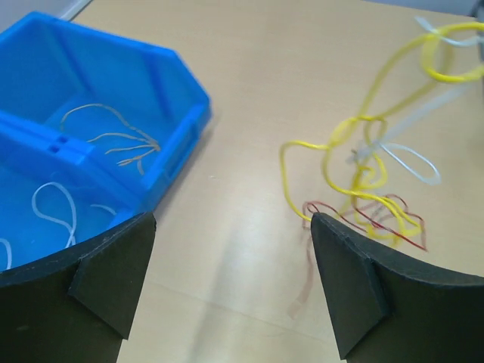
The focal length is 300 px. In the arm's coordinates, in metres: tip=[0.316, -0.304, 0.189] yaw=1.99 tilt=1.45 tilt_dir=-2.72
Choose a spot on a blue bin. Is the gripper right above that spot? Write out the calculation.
Blue bin: pixel (61, 66)
Where the gripper would land: (246, 295)
Offset right in the picture ~ -0.247 m
Offset up in the picture ~ 0.288 m
Picture right, in the arm's axes = (cos(yaw), sin(yaw)) = (cos(1.99), sin(1.99)) = (-0.407, 0.913)
Picture up, in the arm's axes = (-sin(yaw), cos(yaw)) = (-0.913, -0.407)
Move = offset right * picture right + offset up * picture up = -0.247 * (-0.407, 0.913) + 0.288 * (-0.913, -0.407) = (-0.162, -0.343) m
Target = tip + move = (0.316, -0.304) + (-0.162, -0.343) = (0.154, -0.647) m
Length of the move = sqrt((-0.162)**2 + (-0.343)**2) = 0.379 m
Lined up (within 0.02 m)? 0.379 >= 0.02, so no
